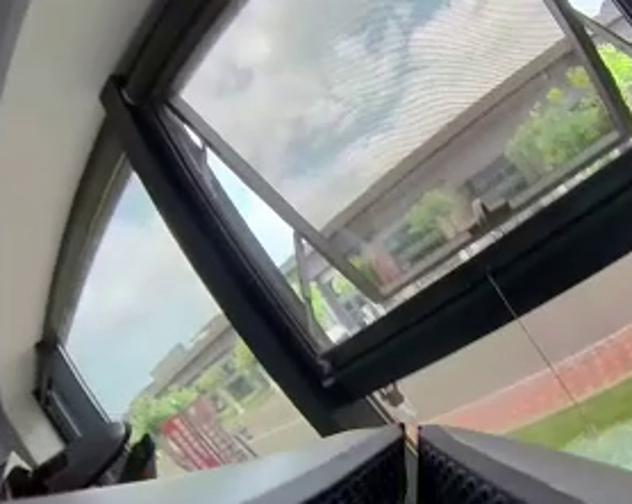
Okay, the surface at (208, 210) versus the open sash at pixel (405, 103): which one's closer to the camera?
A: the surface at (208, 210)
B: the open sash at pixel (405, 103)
B
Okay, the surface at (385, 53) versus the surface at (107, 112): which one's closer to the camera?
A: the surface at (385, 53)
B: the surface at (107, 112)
A
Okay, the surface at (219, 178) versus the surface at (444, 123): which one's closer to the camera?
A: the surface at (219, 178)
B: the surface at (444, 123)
B
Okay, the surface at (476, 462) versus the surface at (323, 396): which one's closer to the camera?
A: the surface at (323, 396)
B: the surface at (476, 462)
B
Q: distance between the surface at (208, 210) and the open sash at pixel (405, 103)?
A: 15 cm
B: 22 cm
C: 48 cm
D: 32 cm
C
